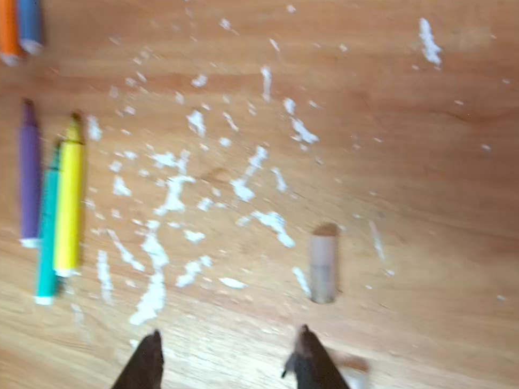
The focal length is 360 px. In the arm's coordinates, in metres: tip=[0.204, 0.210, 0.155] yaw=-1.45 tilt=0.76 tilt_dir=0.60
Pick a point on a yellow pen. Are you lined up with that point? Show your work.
Yellow pen: at (71, 149)
Going straight down, the gripper lands at: (315, 277)
Error right in the picture: about -0.191 m
Error up in the picture: about 0.086 m
Picture right, in the arm's axes = (cos(yaw), sin(yaw)) = (cos(-1.45), sin(-1.45)) = (0.121, -0.993)
Picture up, in the arm's axes = (-sin(yaw), cos(yaw)) = (0.993, 0.121)
Move = error right * picture right + error up * picture up = -0.191 * (0.121, -0.993) + 0.086 * (0.993, 0.121) = (0.062, 0.200) m
Goal = tip + move = (0.204, 0.210) + (0.062, 0.200) = (0.266, 0.410) m
Distance to move = sqrt(0.062^2 + 0.200^2) = 0.209 m
Lined up (within 0.02 m)? 0.209 >= 0.02, so no
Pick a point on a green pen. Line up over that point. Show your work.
Green pen: at (46, 255)
Going straight down, the gripper lands at: (315, 277)
Error right in the picture: about -0.207 m
Error up in the picture: about 0.006 m
Picture right, in the arm's axes = (cos(yaw), sin(yaw)) = (cos(-1.45), sin(-1.45)) = (0.121, -0.993)
Picture up, in the arm's axes = (-sin(yaw), cos(yaw)) = (0.993, 0.121)
Move = error right * picture right + error up * picture up = -0.207 * (0.121, -0.993) + 0.006 * (0.993, 0.121) = (-0.019, 0.206) m
Goal = tip + move = (0.204, 0.210) + (-0.019, 0.206) = (0.185, 0.416) m
Distance to move = sqrt((-0.019)^2 + 0.206^2) = 0.207 m
Lined up before the move (within 0.02 m)? 0.207 >= 0.02, so no
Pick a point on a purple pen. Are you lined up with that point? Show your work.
Purple pen: at (29, 128)
Going straight down, the gripper lands at: (315, 277)
Error right in the picture: about -0.242 m
Error up in the picture: about 0.107 m
Picture right, in the arm's axes = (cos(yaw), sin(yaw)) = (cos(-1.45), sin(-1.45)) = (0.121, -0.993)
Picture up, in the arm's axes = (-sin(yaw), cos(yaw)) = (0.993, 0.121)
Move = error right * picture right + error up * picture up = -0.242 * (0.121, -0.993) + 0.107 * (0.993, 0.121) = (0.077, 0.253) m
Goal = tip + move = (0.204, 0.210) + (0.077, 0.253) = (0.281, 0.463) m
Distance to move = sqrt(0.077^2 + 0.253^2) = 0.264 m
Lined up (within 0.02 m)? 0.264 >= 0.02, so no
